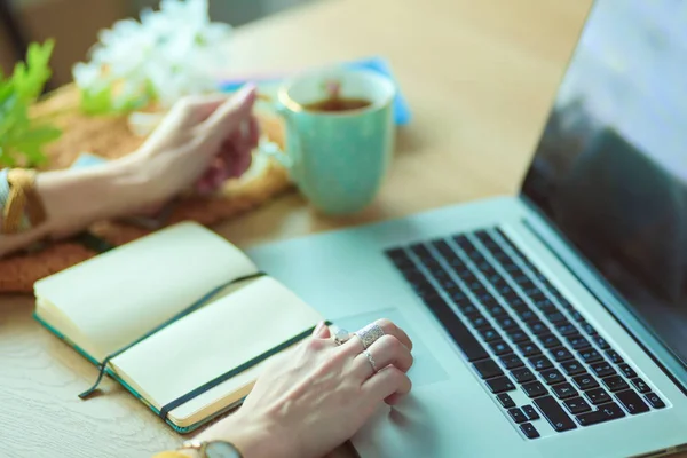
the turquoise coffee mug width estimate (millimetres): 99
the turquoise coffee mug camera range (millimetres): 883
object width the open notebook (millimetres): 187
